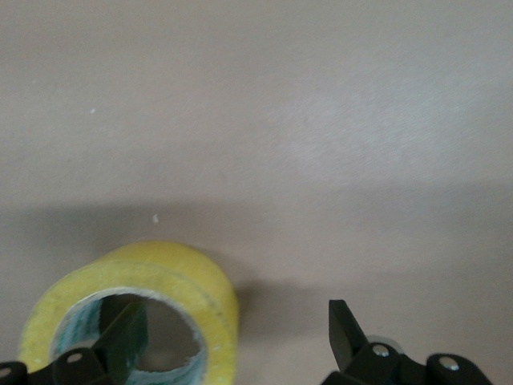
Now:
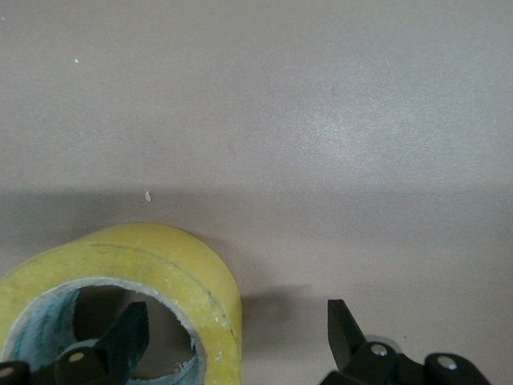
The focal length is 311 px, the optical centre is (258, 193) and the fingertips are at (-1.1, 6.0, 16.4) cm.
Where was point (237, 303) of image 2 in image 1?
[232, 302]
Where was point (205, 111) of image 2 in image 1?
[200, 146]
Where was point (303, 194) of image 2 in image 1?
[289, 207]
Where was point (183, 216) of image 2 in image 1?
[185, 233]
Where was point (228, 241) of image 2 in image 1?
[224, 251]
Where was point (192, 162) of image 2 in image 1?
[191, 188]
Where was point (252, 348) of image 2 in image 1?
[249, 335]
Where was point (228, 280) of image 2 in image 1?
[224, 284]
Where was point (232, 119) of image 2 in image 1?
[222, 150]
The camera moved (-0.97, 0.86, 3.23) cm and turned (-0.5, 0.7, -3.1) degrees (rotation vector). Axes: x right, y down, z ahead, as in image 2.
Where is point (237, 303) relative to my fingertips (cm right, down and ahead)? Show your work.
In image 1: (232, 302)
Lens distortion: small, but there's too little parallax to triangulate reliably
Depth ≈ 15.1 cm
Right of the camera = (x - centre x) · depth / focal length = (237 - 258) · 15.1 / 311 = -1.0 cm
Down from the camera = (y - centre y) · depth / focal length = (303 - 193) · 15.1 / 311 = 5.3 cm
Offset = (right, down, depth) - fingertips = (-1.0, 5.3, 15.1) - (-1.1, 6.0, 16.4) = (0.1, -0.7, -1.3) cm
If I closed now, would that point be between the fingertips? yes
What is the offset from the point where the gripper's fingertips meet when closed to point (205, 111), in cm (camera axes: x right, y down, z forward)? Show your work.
In image 1: (200, 146)
Lens distortion: small
Without the rotation = (200, 146) rotated by (0.5, -0.7, 3.1) degrees = (199, 140)
Shift in y = 140 - 111 = 29 px
Pixels from centre = 140 - 193 = -53 px
Depth = (focal length · move down - pixels from centre · move ahead) / shift = (311 · 0.86 - (-53) · 3.23) / 29 = (267.46 - (-171.19)) / 29 = 438.65 / 29 = 15.1 cm
Right of the camera = (x - centre x) · depth / focal length = (205 - 258) · 15.1 / 311 = -2.6 cm
Down from the camera = (y - centre y) · depth / focal length = (111 - 193) · 15.1 / 311 = -4.0 cm
Offset = (right, down, depth) - fingertips = (-2.6, -4.0, 15.1) - (-1.1, 6.0, 16.4) = (-1.5, -10.0, -1.3) cm
If I closed now, would that point be between the fingertips? no
